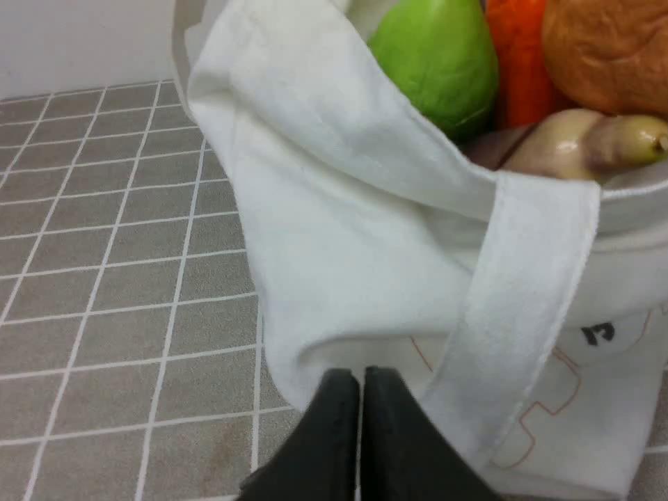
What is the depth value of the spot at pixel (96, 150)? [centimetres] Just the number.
47.8
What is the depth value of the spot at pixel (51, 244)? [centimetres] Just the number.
39.7
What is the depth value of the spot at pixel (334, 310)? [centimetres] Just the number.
17.3
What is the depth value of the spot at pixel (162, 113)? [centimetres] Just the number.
51.5
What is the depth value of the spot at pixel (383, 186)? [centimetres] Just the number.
16.7
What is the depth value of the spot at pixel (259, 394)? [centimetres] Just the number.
29.7
